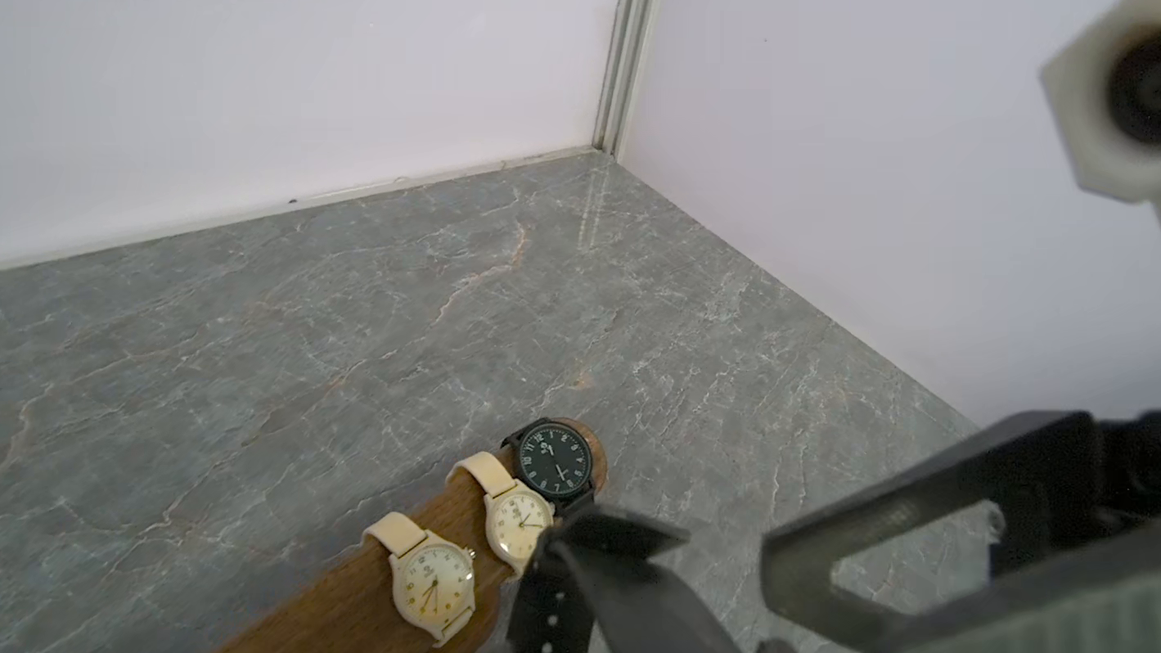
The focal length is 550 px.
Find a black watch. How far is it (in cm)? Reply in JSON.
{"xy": [552, 458], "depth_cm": 28.3}
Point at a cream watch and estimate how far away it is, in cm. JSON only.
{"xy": [432, 567], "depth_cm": 23.0}
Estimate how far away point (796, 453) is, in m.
0.457
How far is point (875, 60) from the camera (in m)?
0.559
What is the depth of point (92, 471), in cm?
31.2
